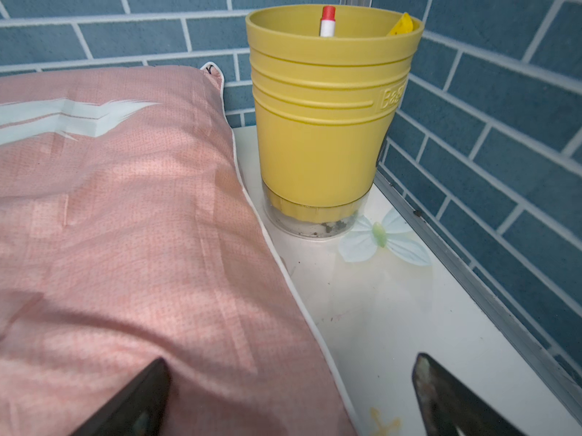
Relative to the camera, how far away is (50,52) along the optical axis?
0.983 ft

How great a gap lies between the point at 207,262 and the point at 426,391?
10.5 cm

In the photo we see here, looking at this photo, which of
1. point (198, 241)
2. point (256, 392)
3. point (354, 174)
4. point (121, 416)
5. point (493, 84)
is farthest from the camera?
point (493, 84)

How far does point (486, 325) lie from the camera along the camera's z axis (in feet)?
0.67

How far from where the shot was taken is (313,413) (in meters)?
0.09

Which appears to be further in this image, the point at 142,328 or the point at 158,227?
the point at 158,227

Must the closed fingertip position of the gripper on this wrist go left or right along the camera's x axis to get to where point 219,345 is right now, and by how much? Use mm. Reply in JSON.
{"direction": "left", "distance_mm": 27}

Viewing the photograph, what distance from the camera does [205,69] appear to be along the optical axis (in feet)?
1.20

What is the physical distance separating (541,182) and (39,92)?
478mm

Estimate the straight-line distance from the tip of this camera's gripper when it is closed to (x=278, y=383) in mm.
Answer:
9

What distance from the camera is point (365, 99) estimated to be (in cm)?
15.5

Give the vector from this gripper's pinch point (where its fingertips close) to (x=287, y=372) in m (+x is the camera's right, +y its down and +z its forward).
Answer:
(0.002, 0.008, 0.007)

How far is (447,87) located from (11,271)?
38.2cm

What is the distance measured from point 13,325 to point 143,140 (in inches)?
5.81

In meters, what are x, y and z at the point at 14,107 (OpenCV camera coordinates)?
(-0.256, -0.095, 0.217)

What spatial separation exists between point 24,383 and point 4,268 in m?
0.07

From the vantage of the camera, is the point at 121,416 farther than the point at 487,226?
No

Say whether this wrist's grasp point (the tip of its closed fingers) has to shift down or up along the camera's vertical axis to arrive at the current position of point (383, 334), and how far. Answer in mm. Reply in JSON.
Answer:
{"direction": "down", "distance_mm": 32}

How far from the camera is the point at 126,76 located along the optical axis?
0.926 ft

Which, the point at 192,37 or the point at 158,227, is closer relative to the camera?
the point at 158,227

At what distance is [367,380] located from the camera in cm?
16.8

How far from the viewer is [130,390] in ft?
0.23

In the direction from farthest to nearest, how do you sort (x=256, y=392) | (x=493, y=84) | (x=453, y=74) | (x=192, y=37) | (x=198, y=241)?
(x=192, y=37)
(x=453, y=74)
(x=493, y=84)
(x=198, y=241)
(x=256, y=392)

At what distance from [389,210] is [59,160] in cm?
31.7

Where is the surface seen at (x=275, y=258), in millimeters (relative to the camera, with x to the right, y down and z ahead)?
(-11, 27, 168)

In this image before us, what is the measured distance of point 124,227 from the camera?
0.14 metres

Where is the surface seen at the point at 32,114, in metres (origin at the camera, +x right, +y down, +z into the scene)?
(-0.234, -0.087, 0.213)
